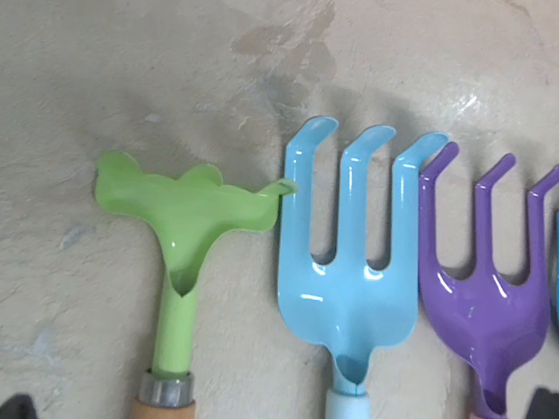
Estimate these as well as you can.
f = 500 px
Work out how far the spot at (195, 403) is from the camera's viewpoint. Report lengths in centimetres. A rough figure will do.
19 centimetres
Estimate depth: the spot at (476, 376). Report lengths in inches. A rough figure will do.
9 inches
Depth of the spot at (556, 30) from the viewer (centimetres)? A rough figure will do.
26 centimetres
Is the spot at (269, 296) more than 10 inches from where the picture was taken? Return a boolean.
false
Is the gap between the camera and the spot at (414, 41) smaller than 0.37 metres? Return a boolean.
true
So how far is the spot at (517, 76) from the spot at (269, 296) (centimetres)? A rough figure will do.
17 centimetres
